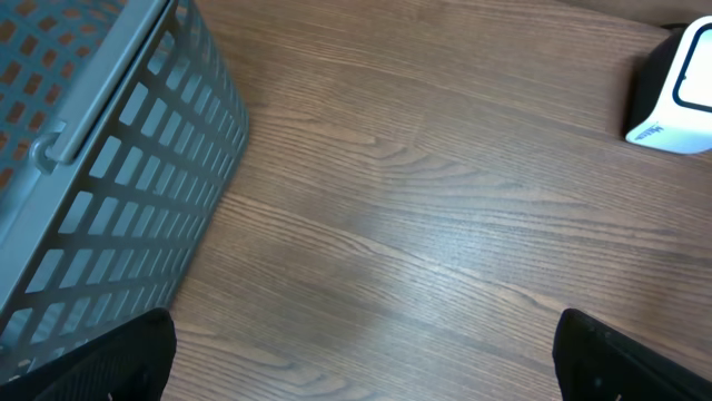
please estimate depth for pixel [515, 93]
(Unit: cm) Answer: 45.8 cm
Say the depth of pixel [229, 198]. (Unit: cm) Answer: 45.0 cm
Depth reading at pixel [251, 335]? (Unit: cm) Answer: 42.2 cm
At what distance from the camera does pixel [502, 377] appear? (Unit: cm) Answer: 40.4 cm
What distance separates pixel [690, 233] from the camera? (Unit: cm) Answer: 42.1 cm
